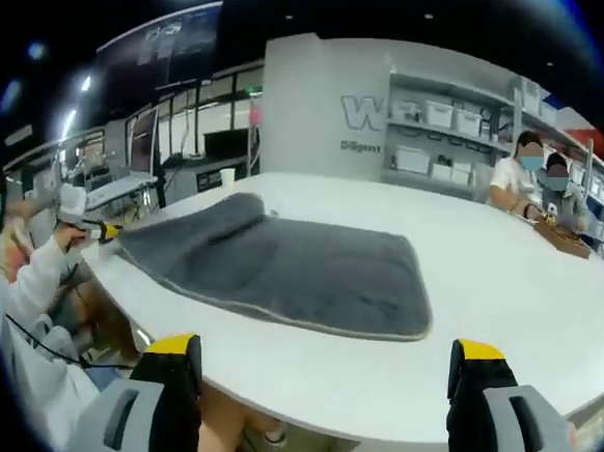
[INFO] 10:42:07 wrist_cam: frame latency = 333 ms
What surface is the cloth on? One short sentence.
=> It is lying on a large white table.
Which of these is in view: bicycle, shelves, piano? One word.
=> Shelves
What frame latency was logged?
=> 333 ms
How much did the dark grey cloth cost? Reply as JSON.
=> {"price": null, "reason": "can't tell from the photo"}
Please compute the straight-line distance between the point at 495,294 and the spot at pixel 389,120. Answer in feet. Digits only.
=> 7
